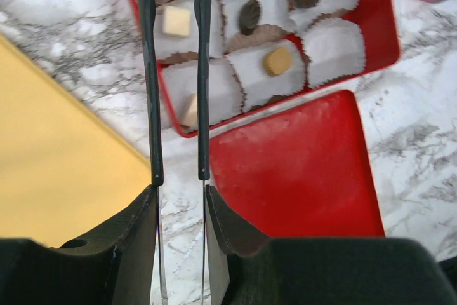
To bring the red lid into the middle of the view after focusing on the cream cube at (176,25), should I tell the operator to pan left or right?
right

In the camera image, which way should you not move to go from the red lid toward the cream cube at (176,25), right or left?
right

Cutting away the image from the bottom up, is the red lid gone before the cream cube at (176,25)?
yes

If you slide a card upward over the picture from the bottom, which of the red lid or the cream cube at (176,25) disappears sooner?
the red lid

